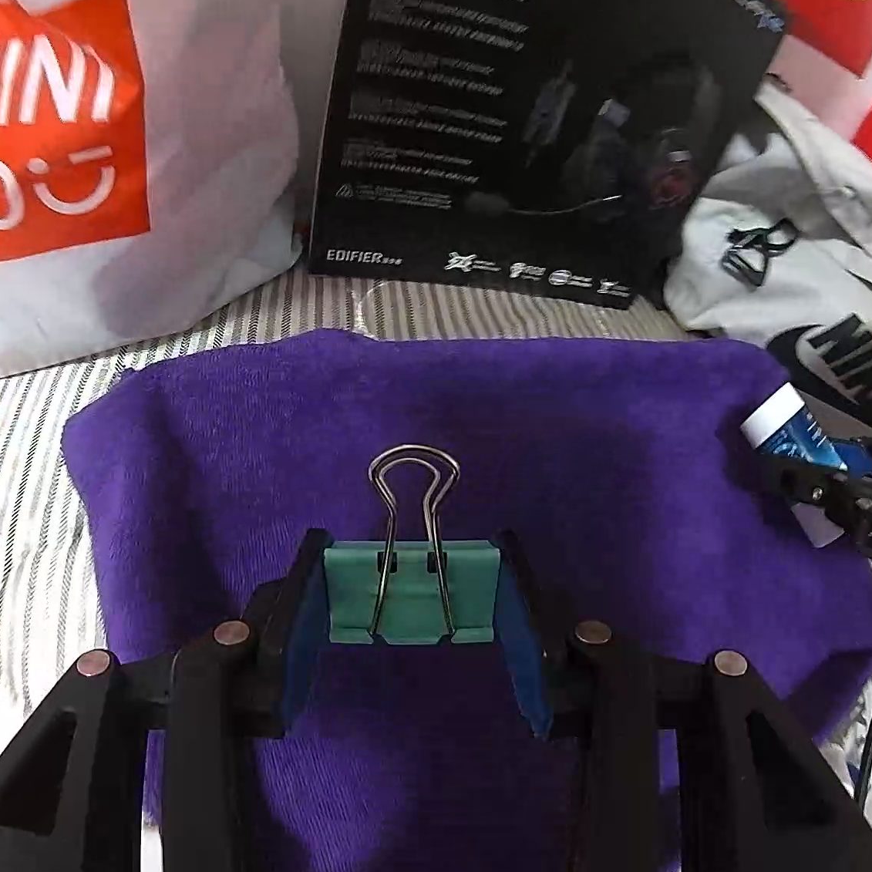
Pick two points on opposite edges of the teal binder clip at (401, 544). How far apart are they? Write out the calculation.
Real span ≈ 3.7 cm
Edges: (332, 544), (491, 544)
Apparent span = 491 - 332 = 159 px
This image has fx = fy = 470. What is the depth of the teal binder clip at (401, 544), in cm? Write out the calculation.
Depth = focal length * real span / apparent span = 470 * 3.7 / 159 = 10.9 cm
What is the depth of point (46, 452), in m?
0.156
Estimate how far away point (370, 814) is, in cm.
10.8
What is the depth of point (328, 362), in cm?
16.6
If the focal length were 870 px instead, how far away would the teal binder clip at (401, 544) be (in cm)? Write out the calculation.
Depth = focal length * real span / apparent span = 870 * 3.7 / 159 = 20.2 cm
